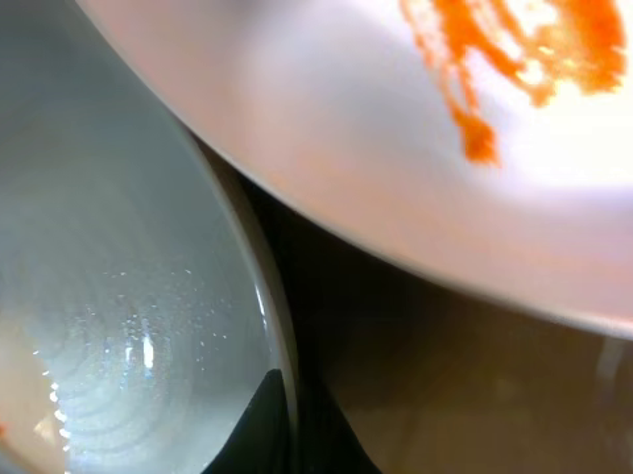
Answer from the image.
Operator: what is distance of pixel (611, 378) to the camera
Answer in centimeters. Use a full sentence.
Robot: The range from the camera to pixel (611, 378) is 8.1 cm.
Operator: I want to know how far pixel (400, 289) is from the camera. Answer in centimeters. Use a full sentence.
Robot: Pixel (400, 289) has a depth from the camera of 9.0 cm.
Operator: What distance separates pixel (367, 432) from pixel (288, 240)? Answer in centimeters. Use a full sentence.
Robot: A string stretched from pixel (367, 432) to pixel (288, 240) would measure 5.0 cm.
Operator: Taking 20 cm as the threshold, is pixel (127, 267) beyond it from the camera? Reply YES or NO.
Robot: NO
